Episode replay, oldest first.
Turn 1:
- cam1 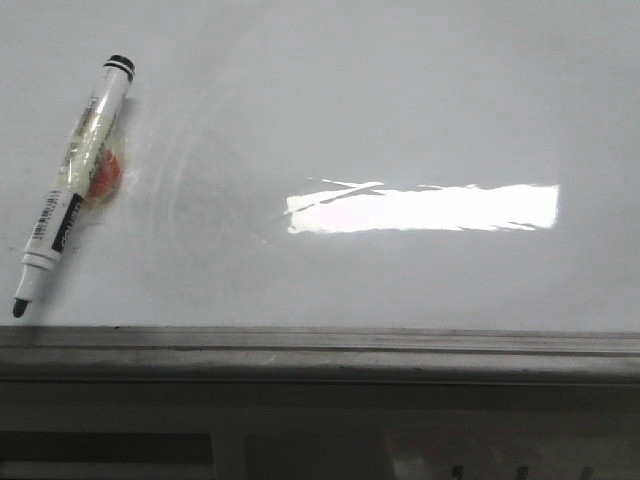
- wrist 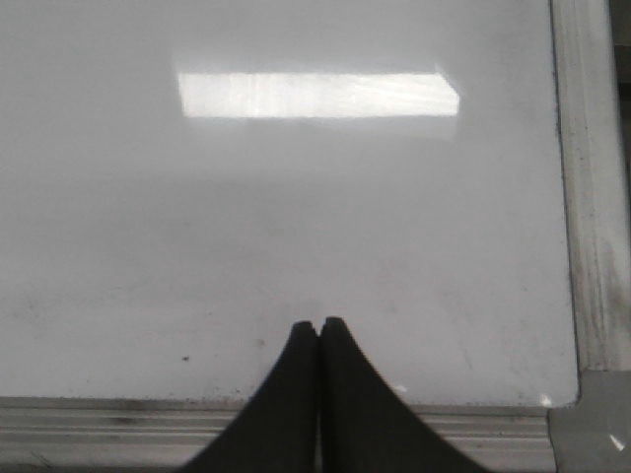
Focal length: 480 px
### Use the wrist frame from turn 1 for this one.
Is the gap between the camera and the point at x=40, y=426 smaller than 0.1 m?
No

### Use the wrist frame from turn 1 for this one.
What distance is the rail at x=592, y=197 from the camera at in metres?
About 0.159 m

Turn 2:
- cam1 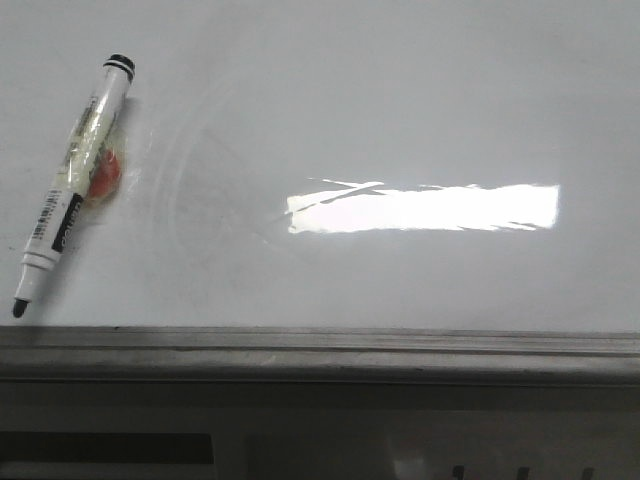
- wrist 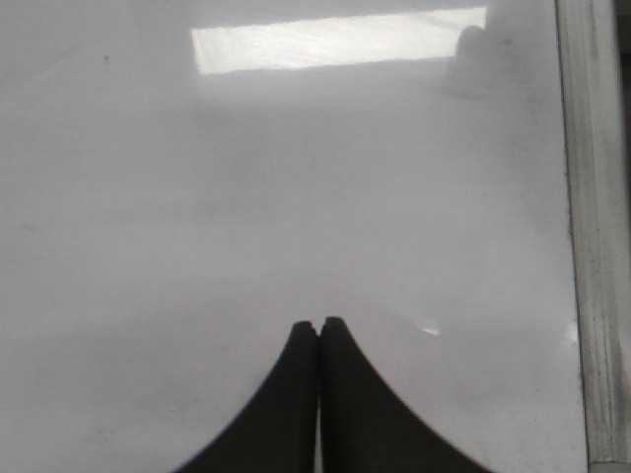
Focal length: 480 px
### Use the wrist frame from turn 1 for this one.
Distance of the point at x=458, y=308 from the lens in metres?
About 0.152 m

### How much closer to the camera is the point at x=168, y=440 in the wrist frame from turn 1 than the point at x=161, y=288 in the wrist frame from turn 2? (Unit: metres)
0.032 m

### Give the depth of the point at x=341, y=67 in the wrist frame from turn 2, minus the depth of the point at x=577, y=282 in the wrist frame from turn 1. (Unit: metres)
0.025 m

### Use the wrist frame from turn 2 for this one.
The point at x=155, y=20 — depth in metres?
About 0.181 m

